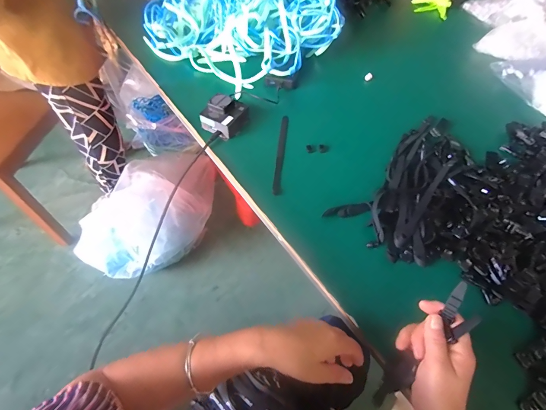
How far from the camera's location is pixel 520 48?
2.657 feet

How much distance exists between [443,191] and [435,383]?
0.31 meters

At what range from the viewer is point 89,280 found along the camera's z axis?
1.18m

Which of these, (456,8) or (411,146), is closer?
(411,146)

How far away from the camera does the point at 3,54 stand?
777 mm

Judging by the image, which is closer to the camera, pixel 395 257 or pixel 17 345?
pixel 395 257

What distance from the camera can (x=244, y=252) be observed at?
1291mm

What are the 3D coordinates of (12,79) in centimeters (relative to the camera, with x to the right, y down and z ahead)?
(-129.5, -62.2, 154.3)

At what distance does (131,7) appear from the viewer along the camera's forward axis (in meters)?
1.06

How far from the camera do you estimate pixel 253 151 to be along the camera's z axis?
1.974 ft

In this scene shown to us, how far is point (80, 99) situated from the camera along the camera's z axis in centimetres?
90.8

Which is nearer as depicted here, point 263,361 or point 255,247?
point 263,361

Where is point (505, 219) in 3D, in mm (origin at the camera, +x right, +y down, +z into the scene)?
(371, 23, 495)

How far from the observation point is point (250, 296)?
1.18 m

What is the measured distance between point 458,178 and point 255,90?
459mm

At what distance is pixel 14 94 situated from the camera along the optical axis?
4.287 ft

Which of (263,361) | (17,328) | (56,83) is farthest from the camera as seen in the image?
(17,328)

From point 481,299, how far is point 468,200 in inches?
6.23

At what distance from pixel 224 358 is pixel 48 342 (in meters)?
1.03

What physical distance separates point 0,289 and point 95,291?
13.14 inches

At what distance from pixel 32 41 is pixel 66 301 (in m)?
0.85

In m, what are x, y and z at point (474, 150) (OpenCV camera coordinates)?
(0.402, -0.109, 0.617)

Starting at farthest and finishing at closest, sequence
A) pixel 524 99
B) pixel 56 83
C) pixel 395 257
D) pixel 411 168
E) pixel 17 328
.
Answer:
1. pixel 17 328
2. pixel 56 83
3. pixel 524 99
4. pixel 411 168
5. pixel 395 257
